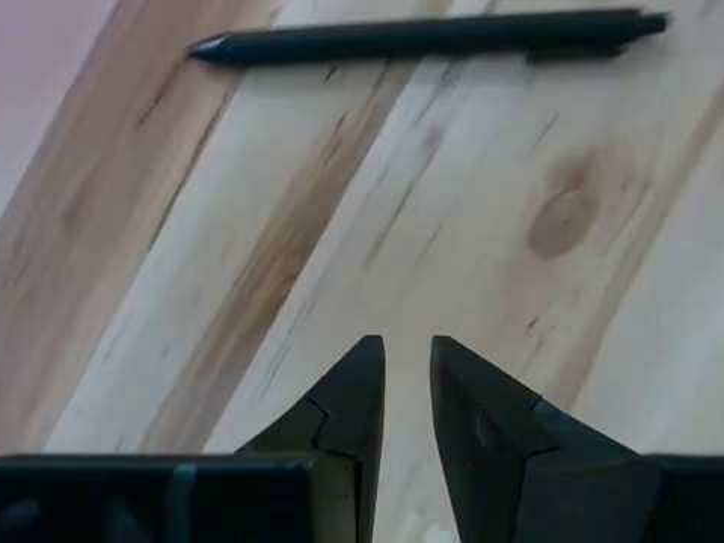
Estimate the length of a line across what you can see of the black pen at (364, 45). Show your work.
Real size ≈ 14.6 cm
Edge pixels: (189, 55), (665, 29)
Size in the image = √((665 − 189)² + (55 − 29)²) = 477 px
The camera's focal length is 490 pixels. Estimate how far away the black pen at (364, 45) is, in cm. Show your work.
Depth = focal length × real size / size in the image = 490 × 14.6 / 477 = 15.0 cm
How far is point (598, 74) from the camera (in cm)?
15.4
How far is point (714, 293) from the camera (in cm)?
16.1
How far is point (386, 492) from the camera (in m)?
0.16
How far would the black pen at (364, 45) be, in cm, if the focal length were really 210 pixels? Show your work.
Depth = focal length × real size / size in the image = 210 × 14.6 / 477 = 6.4 cm
